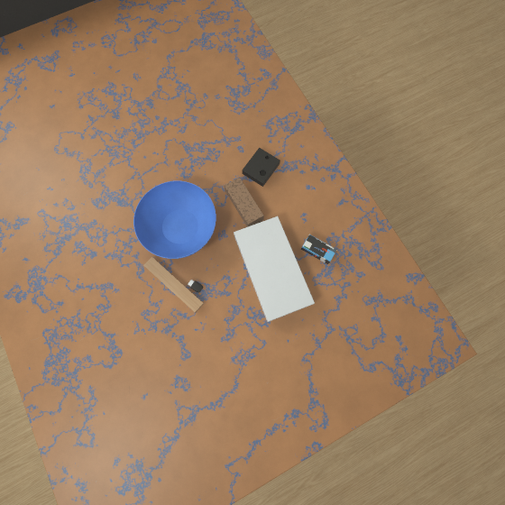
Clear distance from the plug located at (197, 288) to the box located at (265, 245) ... 9.4 centimetres
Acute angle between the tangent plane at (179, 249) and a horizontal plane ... 37°
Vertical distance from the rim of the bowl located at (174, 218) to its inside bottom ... 4.8 centimetres
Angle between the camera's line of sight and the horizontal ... 76°
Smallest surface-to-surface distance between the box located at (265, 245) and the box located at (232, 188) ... 0.6 centimetres
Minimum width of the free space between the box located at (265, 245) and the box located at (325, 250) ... 2.4 centimetres
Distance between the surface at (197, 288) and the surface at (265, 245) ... 15.7 centimetres
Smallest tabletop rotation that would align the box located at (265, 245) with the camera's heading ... 22°
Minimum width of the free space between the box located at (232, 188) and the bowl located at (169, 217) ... 4.4 centimetres
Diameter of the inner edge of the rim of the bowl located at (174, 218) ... 15.7 centimetres
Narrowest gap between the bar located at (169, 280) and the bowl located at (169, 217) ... 2.2 centimetres
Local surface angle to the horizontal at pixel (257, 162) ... 0°
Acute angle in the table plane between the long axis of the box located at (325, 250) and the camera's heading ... 60°
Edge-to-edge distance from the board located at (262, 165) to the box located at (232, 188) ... 2.1 centimetres
